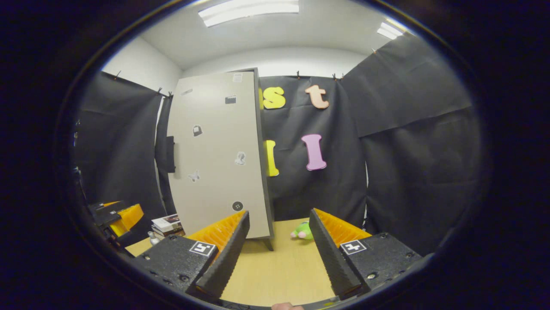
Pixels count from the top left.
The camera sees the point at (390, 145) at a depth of 67.6 centimetres.
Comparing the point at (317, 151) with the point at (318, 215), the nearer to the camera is the point at (318, 215).
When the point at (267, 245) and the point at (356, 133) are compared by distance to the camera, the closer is the point at (267, 245).
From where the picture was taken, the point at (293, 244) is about 55.8 centimetres away.
